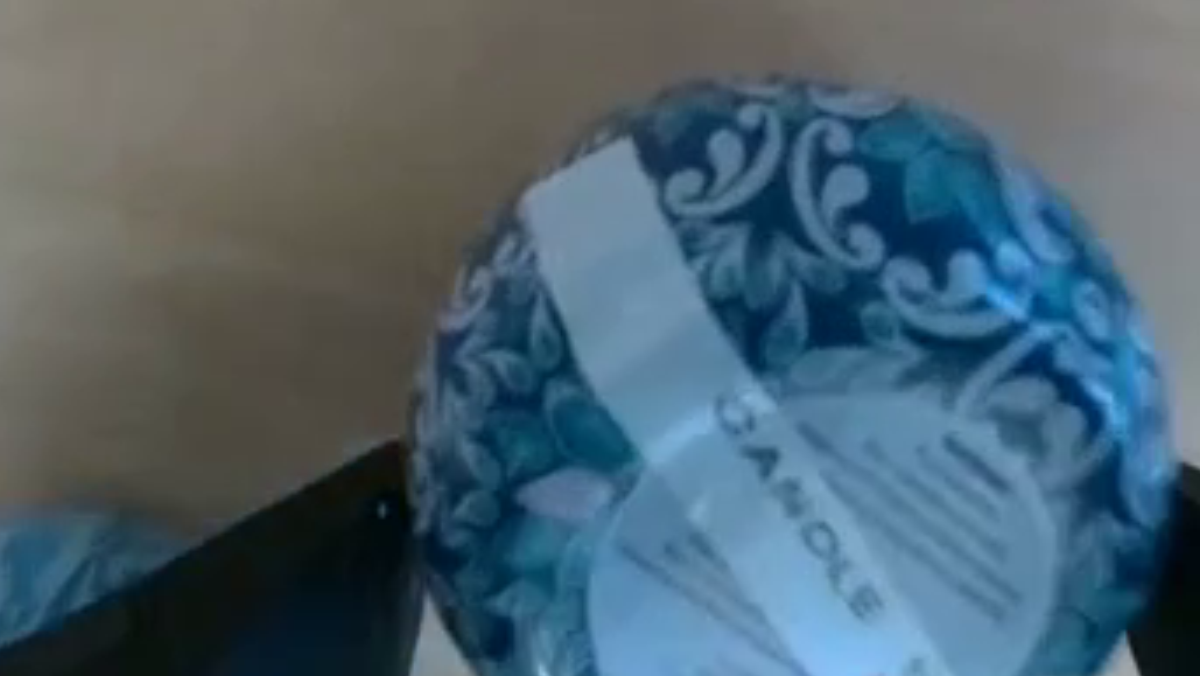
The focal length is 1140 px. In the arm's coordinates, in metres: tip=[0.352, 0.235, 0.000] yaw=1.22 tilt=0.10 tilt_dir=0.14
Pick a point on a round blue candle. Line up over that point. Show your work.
Round blue candle: at (781, 436)
Going straight down, the gripper lands at: (783, 495)
Gap right in the image ≈ -0.005 m
Gap up in the image ≈ 0.024 m
Image right, in the arm's axes = (cos(yaw), sin(yaw)) = (cos(1.22), sin(1.22)) = (0.344, 0.939)
Image up, in the arm's axes = (-sin(yaw), cos(yaw)) = (-0.939, 0.344)
Move = gap right × image right + gap up × image up = -0.005 × (0.344, 0.939) + 0.024 × (-0.939, 0.344) = (-0.024, 0.004) m
Goal = tip + move = (0.352, 0.235) + (-0.024, 0.004) = (0.328, 0.239) m
Length of the move = √((-0.024)² + 0.004²) = 0.024 m
Lined up before the move (within 0.02 m)? 0.024 ≥ 0.02, so no
